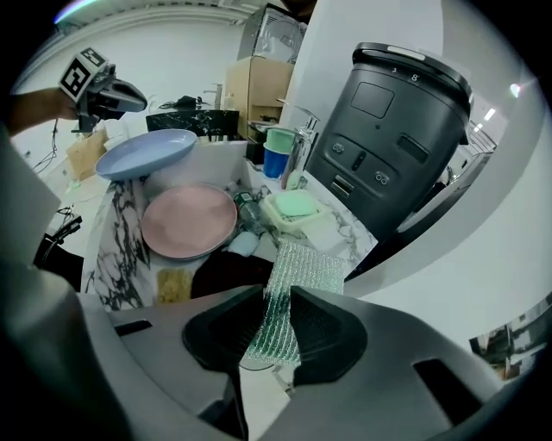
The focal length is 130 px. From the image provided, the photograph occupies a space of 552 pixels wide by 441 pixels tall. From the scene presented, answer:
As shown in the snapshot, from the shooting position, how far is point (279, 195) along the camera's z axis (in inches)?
10.47

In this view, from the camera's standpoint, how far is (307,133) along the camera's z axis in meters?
0.21

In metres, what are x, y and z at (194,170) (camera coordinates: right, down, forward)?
(-0.246, -0.153, 0.336)

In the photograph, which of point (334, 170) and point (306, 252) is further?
point (334, 170)

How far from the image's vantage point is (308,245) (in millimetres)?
227

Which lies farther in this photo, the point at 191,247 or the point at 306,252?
the point at 191,247

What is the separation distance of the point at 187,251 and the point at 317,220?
11.60 inches

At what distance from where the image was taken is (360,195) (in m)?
0.49

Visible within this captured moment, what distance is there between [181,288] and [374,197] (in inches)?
26.32

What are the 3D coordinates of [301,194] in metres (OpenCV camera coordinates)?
(0.055, -0.062, 0.286)

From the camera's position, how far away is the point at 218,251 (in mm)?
288

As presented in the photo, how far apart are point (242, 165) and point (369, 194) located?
0.50m

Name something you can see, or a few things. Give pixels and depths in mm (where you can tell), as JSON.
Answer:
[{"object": "scrubber", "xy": [289, 276], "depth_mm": 122}, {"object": "yellow sponge", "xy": [172, 284], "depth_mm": 199}, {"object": "dark bin", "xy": [388, 121]}]

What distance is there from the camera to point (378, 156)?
1.264ft

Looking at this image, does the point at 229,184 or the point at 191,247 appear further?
the point at 229,184

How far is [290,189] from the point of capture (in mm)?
298

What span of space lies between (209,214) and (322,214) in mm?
300

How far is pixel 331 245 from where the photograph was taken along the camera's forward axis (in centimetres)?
23.4
